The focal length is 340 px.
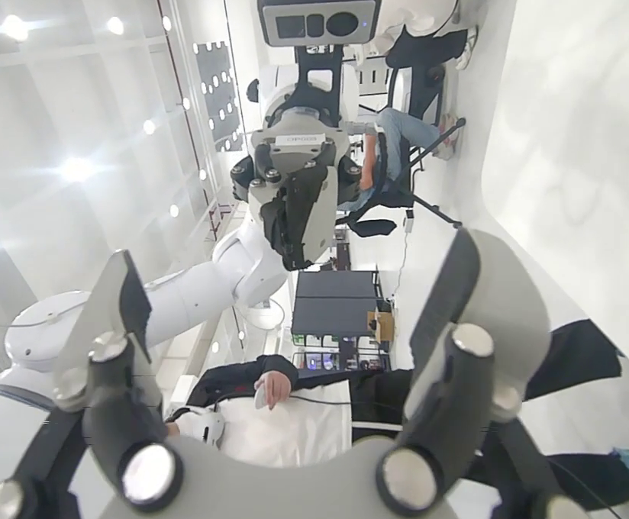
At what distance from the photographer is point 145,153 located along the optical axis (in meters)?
5.263

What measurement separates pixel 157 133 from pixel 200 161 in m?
1.187

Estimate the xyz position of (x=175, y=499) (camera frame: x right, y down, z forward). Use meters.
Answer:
(-0.024, 0.040, 0.058)

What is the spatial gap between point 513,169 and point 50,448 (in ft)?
1.516

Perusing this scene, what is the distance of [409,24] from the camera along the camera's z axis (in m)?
1.841

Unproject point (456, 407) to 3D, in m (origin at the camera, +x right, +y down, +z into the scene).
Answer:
(0.027, 0.028, 0.072)

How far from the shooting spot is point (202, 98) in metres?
6.068

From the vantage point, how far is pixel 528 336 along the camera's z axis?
82mm

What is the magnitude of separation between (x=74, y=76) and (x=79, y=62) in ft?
0.804

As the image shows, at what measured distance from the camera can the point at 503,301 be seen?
3.31 inches

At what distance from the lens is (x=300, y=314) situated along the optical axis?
4.282m

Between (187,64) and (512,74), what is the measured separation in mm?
6839

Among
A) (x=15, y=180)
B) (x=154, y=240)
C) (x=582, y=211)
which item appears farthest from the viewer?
(x=154, y=240)

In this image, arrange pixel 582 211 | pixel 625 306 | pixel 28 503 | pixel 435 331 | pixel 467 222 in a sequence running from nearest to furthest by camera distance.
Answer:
pixel 28 503
pixel 435 331
pixel 625 306
pixel 582 211
pixel 467 222

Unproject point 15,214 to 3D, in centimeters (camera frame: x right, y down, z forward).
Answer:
(-352.9, -54.4, 363.8)

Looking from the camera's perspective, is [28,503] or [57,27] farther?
[57,27]

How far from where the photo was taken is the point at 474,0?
205.9cm

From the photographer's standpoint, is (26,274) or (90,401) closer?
(90,401)

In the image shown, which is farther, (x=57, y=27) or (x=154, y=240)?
(x=154, y=240)

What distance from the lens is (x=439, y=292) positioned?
9.7 centimetres

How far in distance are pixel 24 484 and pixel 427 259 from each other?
135.78 inches

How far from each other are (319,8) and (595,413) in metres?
1.686

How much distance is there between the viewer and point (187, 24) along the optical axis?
18.399ft
